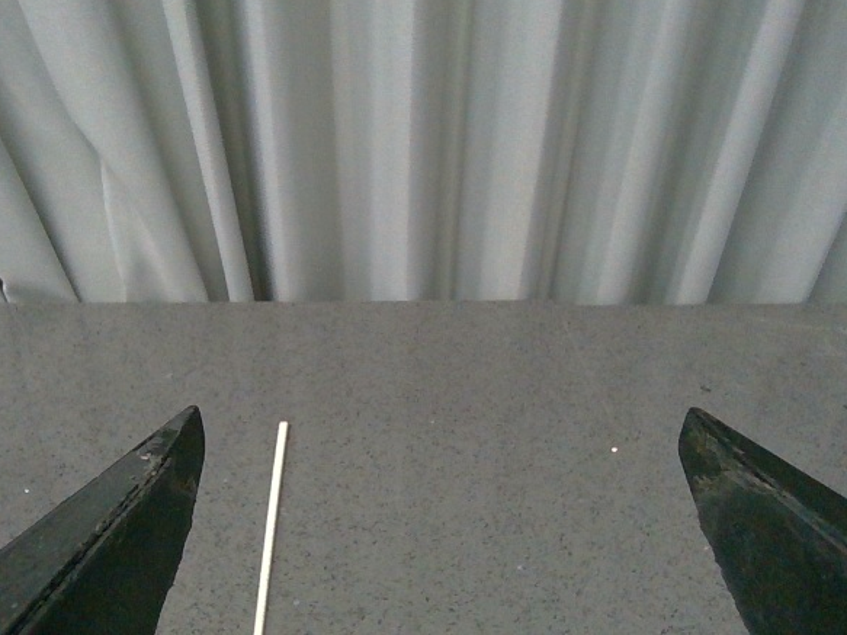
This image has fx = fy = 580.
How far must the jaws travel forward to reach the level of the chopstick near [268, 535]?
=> Around 19.1 centimetres forward.
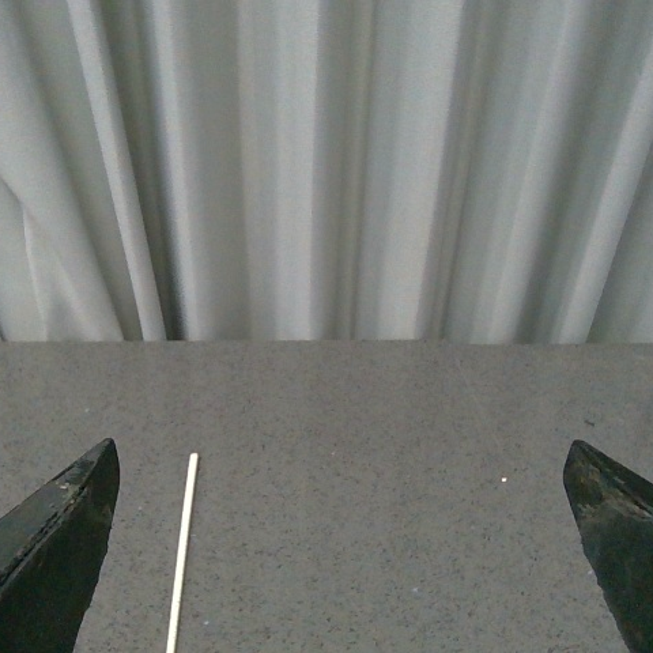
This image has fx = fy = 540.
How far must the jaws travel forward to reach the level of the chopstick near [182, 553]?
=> Around 19.8 centimetres forward.
